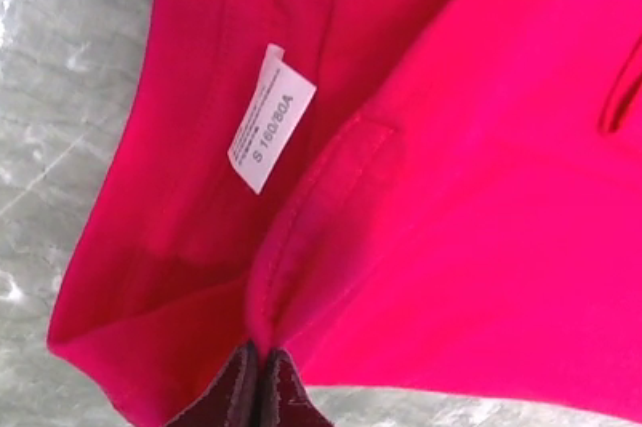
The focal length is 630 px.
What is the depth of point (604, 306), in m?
0.235
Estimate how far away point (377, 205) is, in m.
0.168
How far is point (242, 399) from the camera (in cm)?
10.8
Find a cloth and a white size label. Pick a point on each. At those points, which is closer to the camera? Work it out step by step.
Cloth: at (533, 195), depth ≈ 20.0 cm
White size label: at (284, 91), depth ≈ 15.0 cm
Compare the depths: 15.0 < 20.0
Answer: white size label
